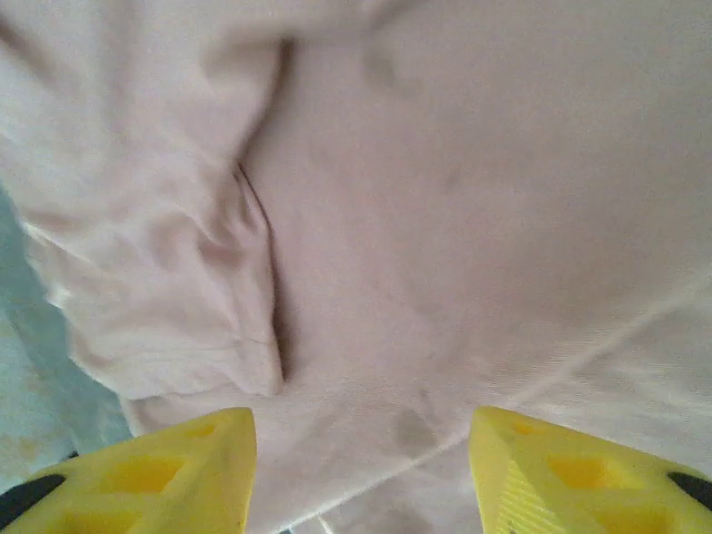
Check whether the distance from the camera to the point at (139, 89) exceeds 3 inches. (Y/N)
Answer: Y
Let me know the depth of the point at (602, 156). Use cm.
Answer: approximately 10.0 centimeters
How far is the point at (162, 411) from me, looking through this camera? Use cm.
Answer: approximately 25.4 centimeters
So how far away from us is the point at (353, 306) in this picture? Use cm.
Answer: approximately 16.2 centimeters
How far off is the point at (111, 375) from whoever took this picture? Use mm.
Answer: approximately 259 millimeters
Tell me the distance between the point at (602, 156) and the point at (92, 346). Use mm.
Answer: approximately 288 millimeters
